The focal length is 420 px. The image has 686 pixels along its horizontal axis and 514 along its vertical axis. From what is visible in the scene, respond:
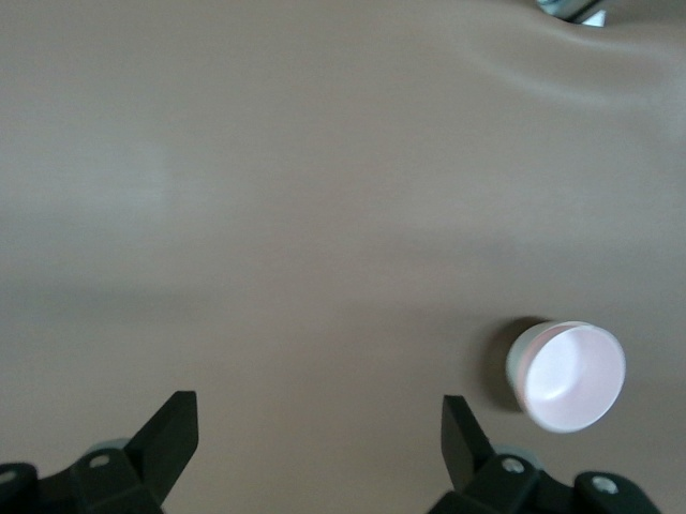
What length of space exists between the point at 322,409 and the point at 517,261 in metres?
0.281

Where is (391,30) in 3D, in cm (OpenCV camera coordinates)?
(4.8, -24.7, 44.0)

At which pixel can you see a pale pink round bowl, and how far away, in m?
(566,375), 0.479 m

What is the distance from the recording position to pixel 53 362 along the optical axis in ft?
1.456

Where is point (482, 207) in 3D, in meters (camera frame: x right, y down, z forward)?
(0.154, -0.061, 0.467)

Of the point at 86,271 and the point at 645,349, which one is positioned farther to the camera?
the point at 645,349

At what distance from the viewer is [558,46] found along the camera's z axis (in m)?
0.457

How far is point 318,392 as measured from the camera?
47.1cm

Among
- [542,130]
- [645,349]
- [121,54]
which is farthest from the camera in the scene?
[645,349]

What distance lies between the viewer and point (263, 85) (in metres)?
0.435

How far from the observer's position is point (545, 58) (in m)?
0.457

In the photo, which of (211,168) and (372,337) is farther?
(372,337)

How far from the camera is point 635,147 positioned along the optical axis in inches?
18.70

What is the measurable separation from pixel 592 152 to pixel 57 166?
0.582 meters

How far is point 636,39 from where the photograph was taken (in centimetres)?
46.3

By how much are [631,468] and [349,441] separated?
0.355 meters

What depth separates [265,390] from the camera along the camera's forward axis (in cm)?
46.6

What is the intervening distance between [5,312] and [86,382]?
0.362 ft
